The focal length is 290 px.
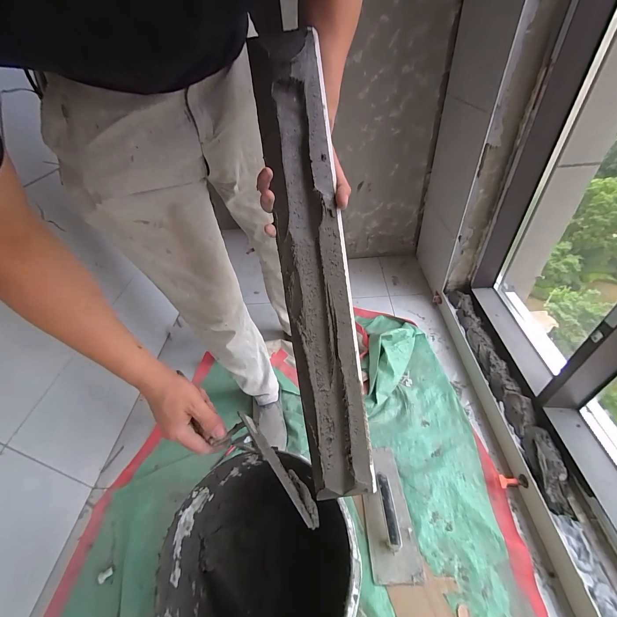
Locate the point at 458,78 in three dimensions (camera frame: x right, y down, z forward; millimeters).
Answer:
(539, -823, 1032)

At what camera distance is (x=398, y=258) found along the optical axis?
5.383ft

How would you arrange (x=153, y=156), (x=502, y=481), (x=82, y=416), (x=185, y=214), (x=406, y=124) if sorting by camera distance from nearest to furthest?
(x=153, y=156)
(x=185, y=214)
(x=502, y=481)
(x=82, y=416)
(x=406, y=124)

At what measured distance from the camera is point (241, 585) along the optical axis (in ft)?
1.893

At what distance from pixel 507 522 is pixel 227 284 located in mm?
923

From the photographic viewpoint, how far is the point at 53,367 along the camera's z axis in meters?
0.789

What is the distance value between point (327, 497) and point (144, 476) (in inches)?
27.26

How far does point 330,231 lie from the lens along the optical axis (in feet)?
1.433

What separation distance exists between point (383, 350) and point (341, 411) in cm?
61.5

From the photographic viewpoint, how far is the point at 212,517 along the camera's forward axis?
1.903ft

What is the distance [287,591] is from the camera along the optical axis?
599mm

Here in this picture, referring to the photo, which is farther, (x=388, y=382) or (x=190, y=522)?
(x=388, y=382)

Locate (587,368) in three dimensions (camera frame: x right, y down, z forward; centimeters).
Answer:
(76.6, 16.5, 78.9)

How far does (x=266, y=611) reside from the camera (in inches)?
22.74

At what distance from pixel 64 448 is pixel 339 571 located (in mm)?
795

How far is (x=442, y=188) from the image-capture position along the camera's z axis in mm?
1199

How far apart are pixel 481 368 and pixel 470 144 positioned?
0.745 metres

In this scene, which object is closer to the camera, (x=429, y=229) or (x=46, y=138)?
(x=46, y=138)

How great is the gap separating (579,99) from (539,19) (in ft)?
0.746

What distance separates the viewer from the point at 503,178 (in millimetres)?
953

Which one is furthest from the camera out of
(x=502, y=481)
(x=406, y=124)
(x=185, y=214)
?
(x=406, y=124)

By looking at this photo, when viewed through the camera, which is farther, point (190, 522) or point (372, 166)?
point (372, 166)

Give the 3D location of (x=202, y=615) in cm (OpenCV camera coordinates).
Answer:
(-18.7, 54.4, 50.9)
